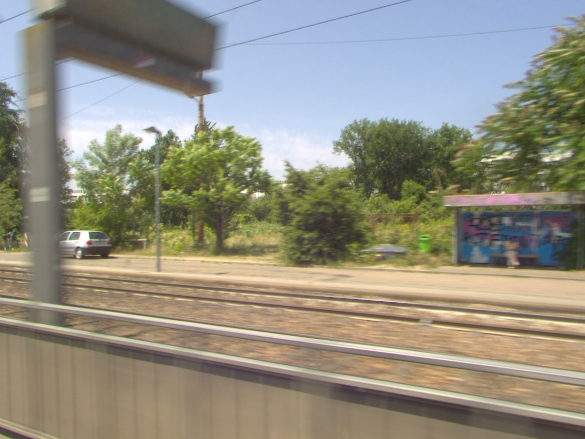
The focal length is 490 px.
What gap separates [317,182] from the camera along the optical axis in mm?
21385

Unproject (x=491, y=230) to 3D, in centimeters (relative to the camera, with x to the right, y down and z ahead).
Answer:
(712, 38, 1765)

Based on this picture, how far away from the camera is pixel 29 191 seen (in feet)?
10.4

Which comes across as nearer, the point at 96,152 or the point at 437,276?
the point at 437,276

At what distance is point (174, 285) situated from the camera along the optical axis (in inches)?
510

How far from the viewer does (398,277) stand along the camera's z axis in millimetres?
15586

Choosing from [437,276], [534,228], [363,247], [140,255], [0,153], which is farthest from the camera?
[0,153]

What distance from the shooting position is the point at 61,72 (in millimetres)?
3158

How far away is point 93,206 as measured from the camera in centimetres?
2756

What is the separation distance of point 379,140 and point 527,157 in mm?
51344

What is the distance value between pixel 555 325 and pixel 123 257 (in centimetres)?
2057

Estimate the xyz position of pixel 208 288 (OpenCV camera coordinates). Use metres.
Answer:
(-2.16, 1.69, 12.28)

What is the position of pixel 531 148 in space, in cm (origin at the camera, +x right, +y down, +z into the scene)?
(856, -245, 1776)

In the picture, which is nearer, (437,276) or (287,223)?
(437,276)

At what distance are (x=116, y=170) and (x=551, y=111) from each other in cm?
2254

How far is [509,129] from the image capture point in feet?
53.8

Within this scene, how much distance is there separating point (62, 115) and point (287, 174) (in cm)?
1897

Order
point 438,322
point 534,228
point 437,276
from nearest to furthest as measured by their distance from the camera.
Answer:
1. point 438,322
2. point 437,276
3. point 534,228

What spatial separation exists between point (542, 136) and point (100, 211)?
21477 mm

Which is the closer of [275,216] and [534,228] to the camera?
[534,228]

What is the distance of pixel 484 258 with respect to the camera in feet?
58.2

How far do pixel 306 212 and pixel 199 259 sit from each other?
5.92 metres

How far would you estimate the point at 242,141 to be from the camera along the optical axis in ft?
78.1
